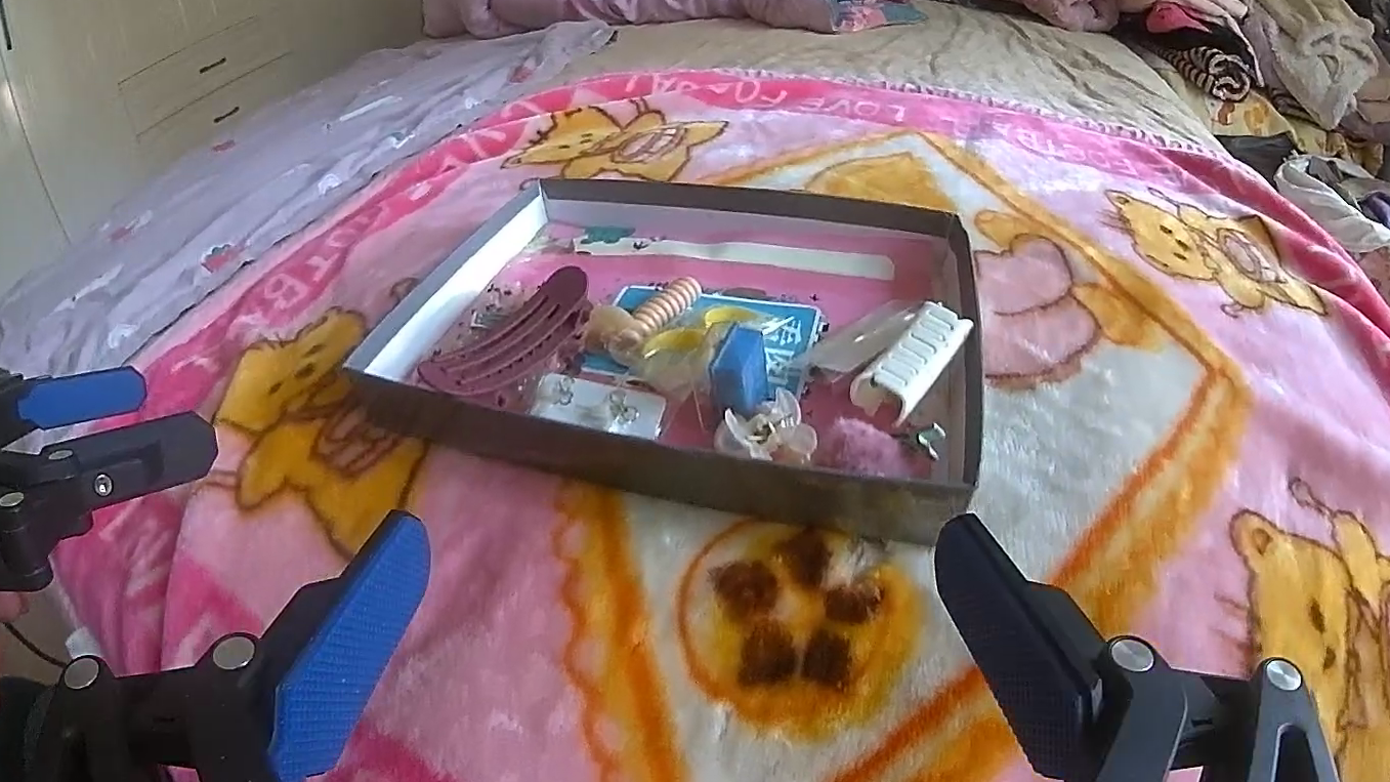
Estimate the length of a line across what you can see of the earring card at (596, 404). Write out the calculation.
Real span ≈ 6.3 cm
Opposite edges: (533, 392), (661, 417)
Span in pixels = √((661 − 533)² + (417 − 392)²) = 130 px
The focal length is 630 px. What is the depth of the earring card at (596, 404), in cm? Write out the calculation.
Depth = focal length × real span / span in pixels = 630 × 6.3 / 130 = 30.5 cm
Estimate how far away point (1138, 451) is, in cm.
24.6
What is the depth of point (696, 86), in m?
0.722
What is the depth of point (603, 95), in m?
0.694
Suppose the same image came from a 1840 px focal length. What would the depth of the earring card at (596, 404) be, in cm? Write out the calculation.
Depth = focal length × real span / span in pixels = 1840 × 6.3 / 130 = 89.2 cm
